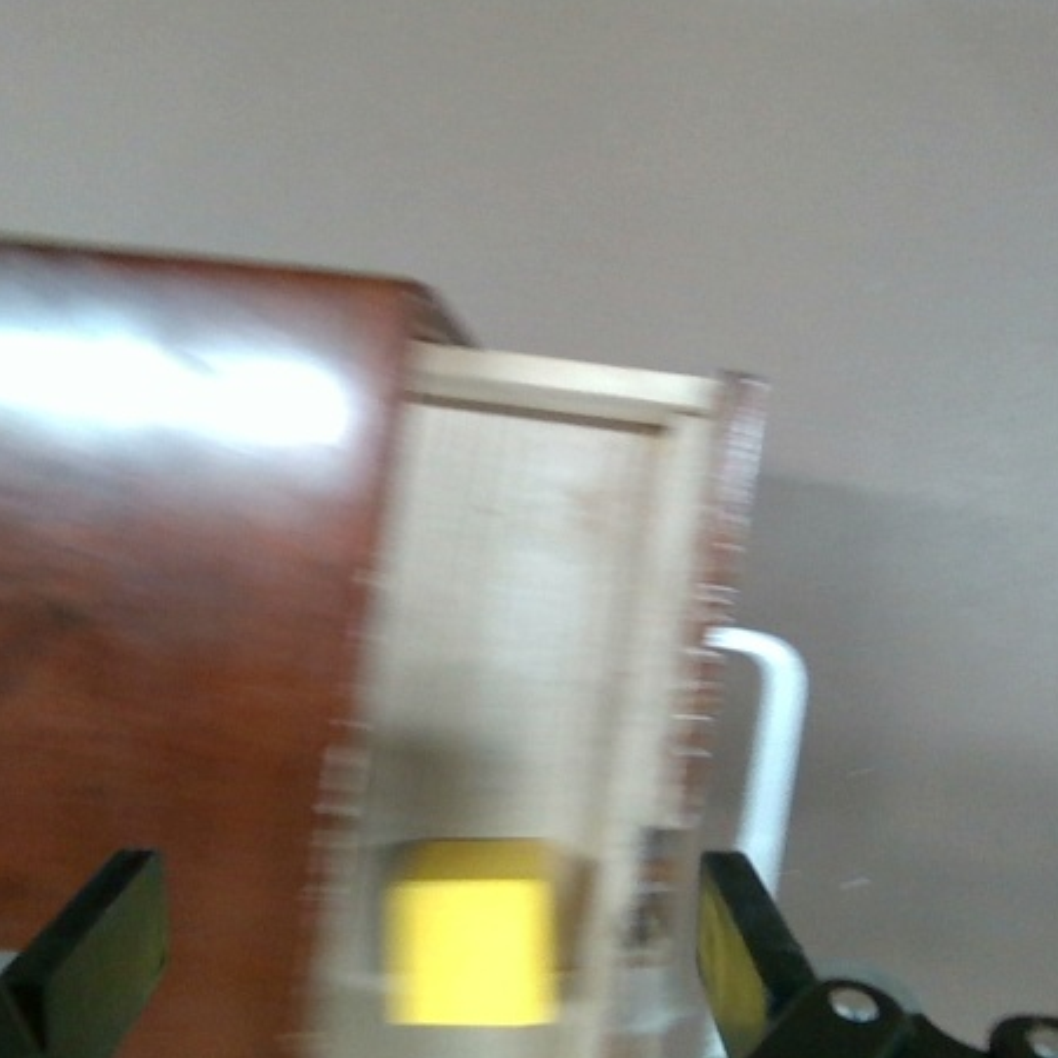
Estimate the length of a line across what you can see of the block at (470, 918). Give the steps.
Actual size ≈ 5.8 cm
Edges: (470, 840), (470, 1026)
Size in pixels = 1026 - 840 = 186 px
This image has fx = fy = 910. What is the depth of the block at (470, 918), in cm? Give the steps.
Depth = focal length * actual size / size in pixels = 910 * 5.8 / 186 = 28.4 cm
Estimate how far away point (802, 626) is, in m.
0.447
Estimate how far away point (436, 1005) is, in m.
0.293
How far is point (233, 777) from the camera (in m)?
0.275
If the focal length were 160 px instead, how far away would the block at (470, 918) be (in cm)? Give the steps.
Depth = focal length * actual size / size in pixels = 160 * 5.8 / 186 = 5.0 cm
